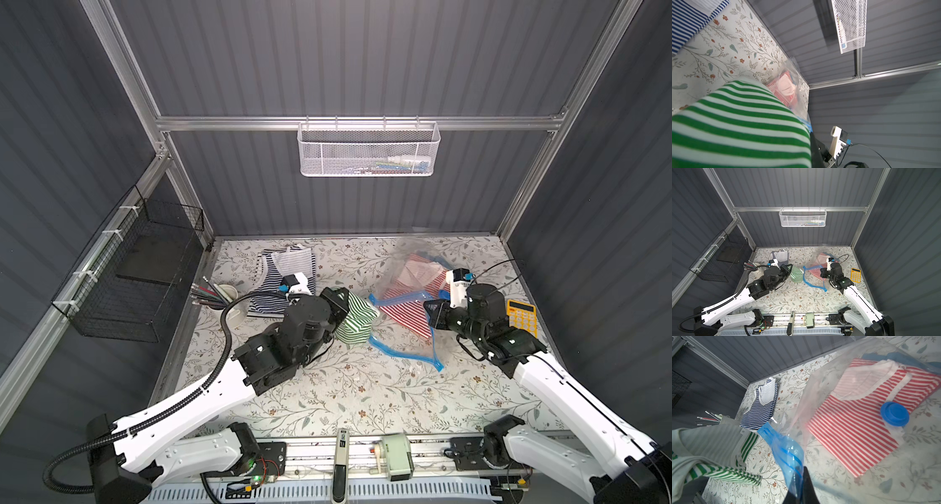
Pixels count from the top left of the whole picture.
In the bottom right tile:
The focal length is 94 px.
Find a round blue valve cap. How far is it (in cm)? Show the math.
Pixel: (895, 413)
Edges: (888, 423), (901, 405)
Size in the image = √((901 − 888)² + (423 − 405)²) = 22 px
Actual size ≈ 4.5 cm
Depth = focal length × actual size / size in the image = 94 × 4.5 / 22 = 19.2 cm
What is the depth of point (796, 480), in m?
0.076
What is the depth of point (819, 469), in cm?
27.2
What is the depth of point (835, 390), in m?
0.299
